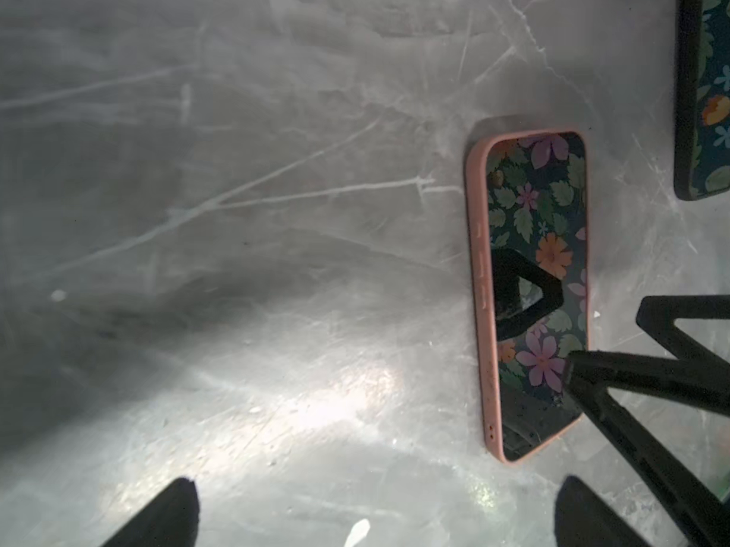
With the black case located at 713,68 as the goal, is the required motion of the pink case located at 479,283 to the left or to the right in the image?
(1) left (2) right
2
To get to the black case located at 713,68, what vertical direction in the photo does the pink case located at 479,283 need to move in?
(1) down (2) up
2
